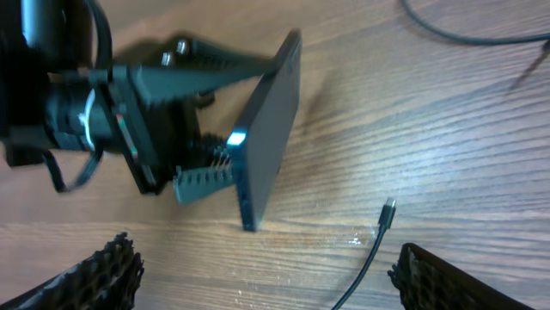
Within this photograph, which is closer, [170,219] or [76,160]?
[170,219]

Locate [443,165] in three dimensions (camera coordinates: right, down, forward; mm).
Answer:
(162, 11, 262)

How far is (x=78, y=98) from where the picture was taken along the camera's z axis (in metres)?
0.184

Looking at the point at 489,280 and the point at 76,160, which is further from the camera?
the point at 76,160

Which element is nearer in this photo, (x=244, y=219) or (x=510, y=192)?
(x=244, y=219)

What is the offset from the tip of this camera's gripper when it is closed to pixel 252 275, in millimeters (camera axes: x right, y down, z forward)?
(-24, 108, 233)

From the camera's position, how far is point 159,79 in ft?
0.497

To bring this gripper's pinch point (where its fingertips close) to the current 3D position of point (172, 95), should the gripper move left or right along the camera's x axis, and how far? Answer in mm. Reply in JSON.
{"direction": "left", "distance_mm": 57}

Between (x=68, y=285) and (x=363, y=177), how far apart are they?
0.270 meters

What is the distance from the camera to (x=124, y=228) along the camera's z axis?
43.9 cm

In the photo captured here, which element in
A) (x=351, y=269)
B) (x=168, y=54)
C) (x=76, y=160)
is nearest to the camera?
(x=168, y=54)

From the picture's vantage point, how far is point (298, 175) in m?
0.325

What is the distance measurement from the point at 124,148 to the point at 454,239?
0.279 meters

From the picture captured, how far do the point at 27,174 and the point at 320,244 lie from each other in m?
0.675

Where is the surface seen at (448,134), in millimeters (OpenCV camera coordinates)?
(168, -18, 265)

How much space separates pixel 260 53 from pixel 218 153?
0.205 m

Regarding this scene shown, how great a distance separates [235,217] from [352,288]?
0.518ft

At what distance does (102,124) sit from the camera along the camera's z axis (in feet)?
0.591

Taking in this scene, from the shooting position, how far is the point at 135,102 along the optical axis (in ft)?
0.514

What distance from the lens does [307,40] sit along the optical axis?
35.6 cm

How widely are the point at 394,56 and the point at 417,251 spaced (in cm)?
27.2

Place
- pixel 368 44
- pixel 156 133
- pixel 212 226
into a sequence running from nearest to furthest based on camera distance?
pixel 156 133, pixel 368 44, pixel 212 226

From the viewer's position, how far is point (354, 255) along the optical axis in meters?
0.282

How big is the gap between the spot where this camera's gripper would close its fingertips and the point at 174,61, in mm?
117

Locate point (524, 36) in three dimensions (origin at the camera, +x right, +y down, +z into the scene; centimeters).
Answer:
(23.1, -10.7, 25.4)

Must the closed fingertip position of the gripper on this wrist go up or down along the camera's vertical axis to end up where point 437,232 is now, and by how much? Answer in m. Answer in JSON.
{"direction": "down", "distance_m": 0.037}

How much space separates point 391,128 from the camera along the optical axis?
290mm
